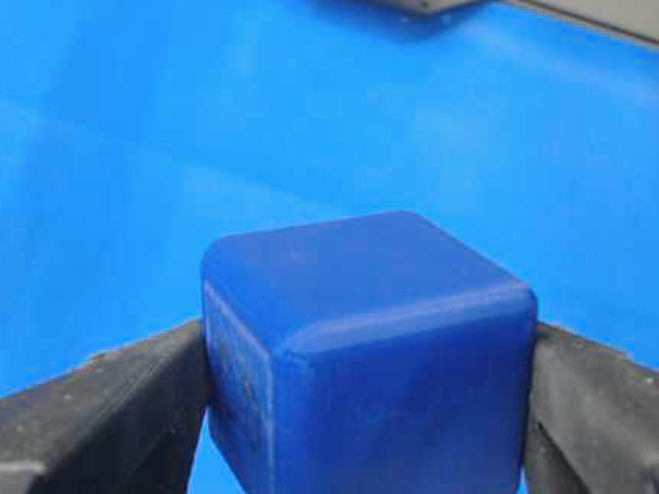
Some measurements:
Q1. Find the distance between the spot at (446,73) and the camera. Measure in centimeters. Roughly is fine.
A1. 66cm.

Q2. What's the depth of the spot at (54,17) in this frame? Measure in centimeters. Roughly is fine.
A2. 59cm.

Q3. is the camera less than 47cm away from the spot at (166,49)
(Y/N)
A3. N.

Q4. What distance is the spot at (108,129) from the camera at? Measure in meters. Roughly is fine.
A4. 0.56m.

